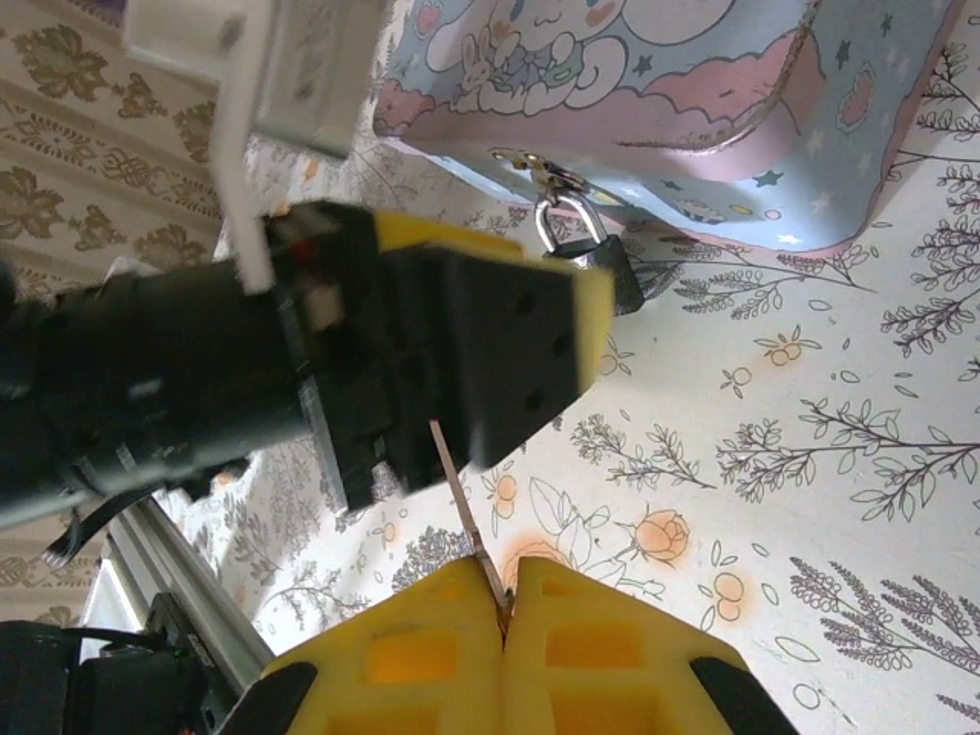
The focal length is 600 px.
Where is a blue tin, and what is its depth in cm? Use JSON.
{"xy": [659, 107], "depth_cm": 14.1}
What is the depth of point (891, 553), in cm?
15.0
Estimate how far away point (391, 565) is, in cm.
28.9
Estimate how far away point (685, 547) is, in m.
0.189
